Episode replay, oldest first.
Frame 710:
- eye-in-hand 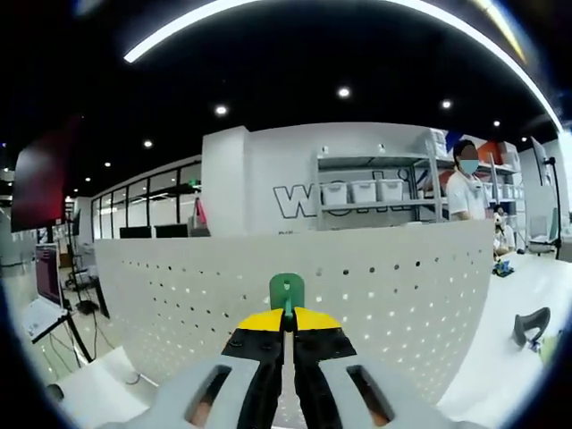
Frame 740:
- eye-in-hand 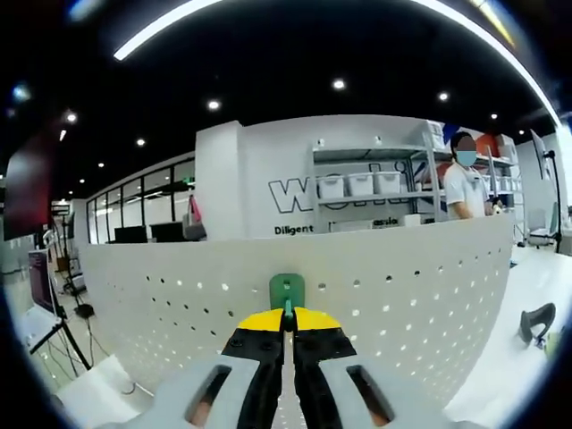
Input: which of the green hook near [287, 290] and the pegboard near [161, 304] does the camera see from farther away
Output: The pegboard is more distant.
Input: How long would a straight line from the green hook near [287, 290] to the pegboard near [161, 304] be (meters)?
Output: About 0.148 m apart.
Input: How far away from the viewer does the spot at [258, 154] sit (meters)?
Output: Estimated at 2.593 m.
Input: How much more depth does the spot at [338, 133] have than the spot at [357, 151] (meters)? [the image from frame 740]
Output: The spot at [338, 133] sits 0.467 m further back.
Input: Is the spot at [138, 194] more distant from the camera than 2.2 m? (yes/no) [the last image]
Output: yes
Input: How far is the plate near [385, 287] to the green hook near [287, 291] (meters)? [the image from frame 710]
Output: It comes to 0.104 m.
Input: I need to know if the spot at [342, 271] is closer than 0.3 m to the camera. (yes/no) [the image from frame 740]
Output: yes
